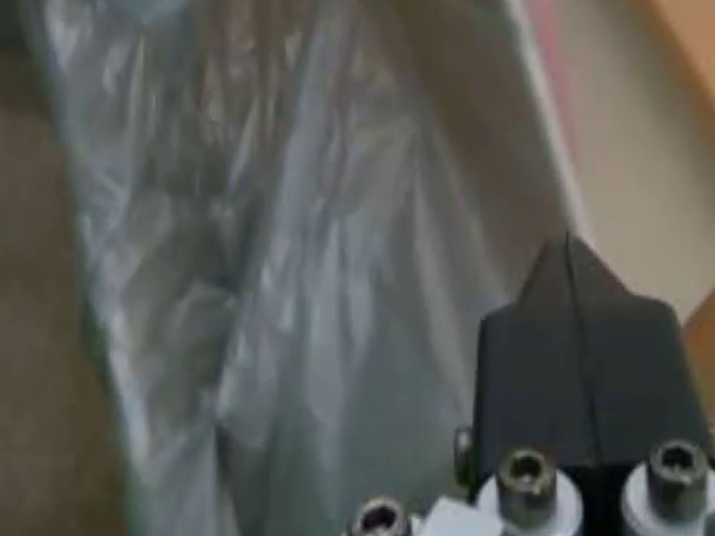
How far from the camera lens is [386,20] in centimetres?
25.5

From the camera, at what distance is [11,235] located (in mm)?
681

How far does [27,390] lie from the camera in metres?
0.62

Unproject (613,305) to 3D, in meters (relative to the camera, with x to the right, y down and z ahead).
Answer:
(0.045, 0.005, 0.129)

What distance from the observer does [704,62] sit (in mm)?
411

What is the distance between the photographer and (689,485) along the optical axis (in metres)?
0.09

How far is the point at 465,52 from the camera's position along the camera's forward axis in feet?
0.75

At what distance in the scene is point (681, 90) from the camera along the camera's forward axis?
1.369 ft

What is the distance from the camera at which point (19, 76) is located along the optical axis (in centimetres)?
77.3

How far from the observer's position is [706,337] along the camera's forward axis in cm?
40.3
